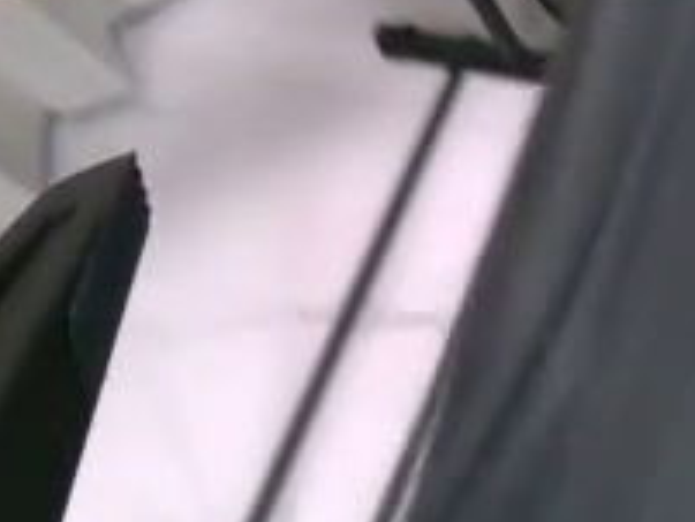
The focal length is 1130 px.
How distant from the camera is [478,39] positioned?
1.36 metres

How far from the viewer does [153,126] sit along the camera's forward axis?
1.55m

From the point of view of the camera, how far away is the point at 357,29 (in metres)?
1.46

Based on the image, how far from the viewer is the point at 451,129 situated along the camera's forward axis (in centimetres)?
135.1

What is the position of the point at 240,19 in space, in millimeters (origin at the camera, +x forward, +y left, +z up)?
(1551, 142, 332)

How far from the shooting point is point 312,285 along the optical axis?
4.415 feet

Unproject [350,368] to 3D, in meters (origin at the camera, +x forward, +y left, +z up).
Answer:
(1.281, -0.008, -0.120)

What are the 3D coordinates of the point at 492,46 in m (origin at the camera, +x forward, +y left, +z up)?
(1.346, -0.179, 0.260)

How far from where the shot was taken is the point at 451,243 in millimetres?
1286

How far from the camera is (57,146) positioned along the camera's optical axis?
62.92 inches

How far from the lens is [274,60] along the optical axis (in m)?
1.50

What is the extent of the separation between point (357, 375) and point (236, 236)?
261 millimetres

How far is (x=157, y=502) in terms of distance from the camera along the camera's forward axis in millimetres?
1321

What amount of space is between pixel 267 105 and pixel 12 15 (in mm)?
328
